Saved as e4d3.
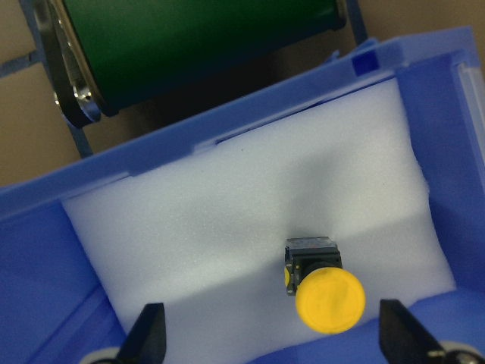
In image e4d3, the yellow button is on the right.
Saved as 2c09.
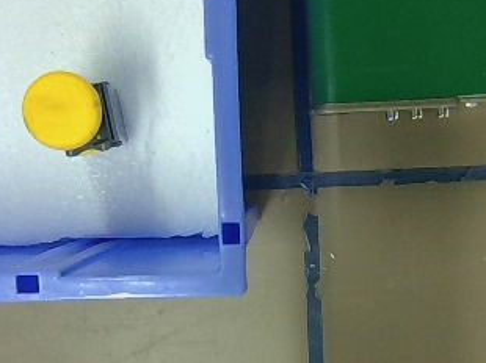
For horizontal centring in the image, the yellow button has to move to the right.
